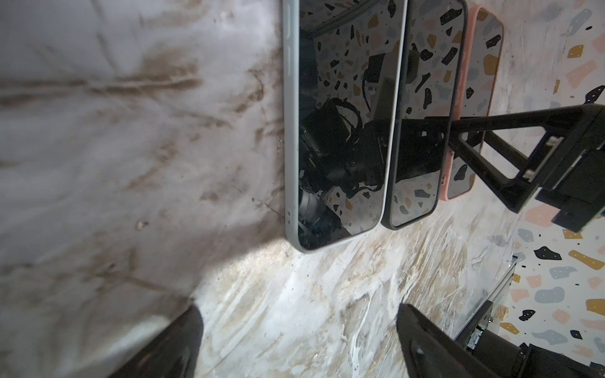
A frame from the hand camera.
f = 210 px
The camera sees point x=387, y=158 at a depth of 13.6 cm.
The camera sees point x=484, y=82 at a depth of 19.9 cm.
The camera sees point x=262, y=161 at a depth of 10.0 cm.
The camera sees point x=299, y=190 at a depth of 10.3 cm.
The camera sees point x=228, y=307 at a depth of 10.4 cm.
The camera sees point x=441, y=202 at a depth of 22.1 cm.
